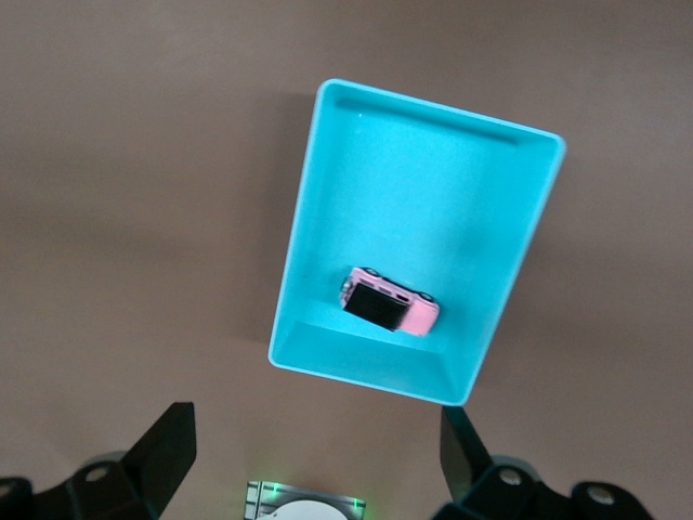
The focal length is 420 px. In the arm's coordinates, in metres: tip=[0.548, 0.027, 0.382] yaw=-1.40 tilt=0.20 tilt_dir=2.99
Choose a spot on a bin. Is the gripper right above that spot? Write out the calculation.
Bin: pixel (422, 184)
Going straight down, the gripper lands at: (355, 218)
Error right in the image ≈ 0.081 m
Error up in the image ≈ 0.042 m
Image right, in the arm's axes = (cos(yaw), sin(yaw)) = (cos(-1.40), sin(-1.40)) = (0.170, -0.985)
Image up, in the arm's axes = (-sin(yaw), cos(yaw)) = (0.985, 0.170)
Move = error right × image right + error up × image up = 0.081 × (0.170, -0.985) + 0.042 × (0.985, 0.170) = (0.055, -0.073) m
Goal = tip + move = (0.548, 0.027) + (0.055, -0.073) = (0.603, -0.046) m
Length of the move = √(0.055² + (-0.073)²) = 0.091 m
Lined up (within 0.02 m)? 0.091 ≥ 0.02, so no
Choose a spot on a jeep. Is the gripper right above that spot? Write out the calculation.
Jeep: pixel (390, 302)
Going straight down, the gripper lands at: (355, 218)
Error right in the image ≈ 0.042 m
Error up in the image ≈ -0.091 m
Image right, in the arm's axes = (cos(yaw), sin(yaw)) = (cos(-1.40), sin(-1.40)) = (0.170, -0.985)
Image up, in the arm's axes = (-sin(yaw), cos(yaw)) = (0.985, 0.170)
Move = error right × image right + error up × image up = 0.042 × (0.170, -0.985) + (-0.091) × (0.985, 0.170) = (-0.082, -0.057) m
Goal = tip + move = (0.548, 0.027) + (-0.082, -0.057) = (0.466, -0.030) m
Length of the move = √((-0.082)² + (-0.057)²) = 0.100 m
Lined up (within 0.02 m)? 0.100 ≥ 0.02, so no
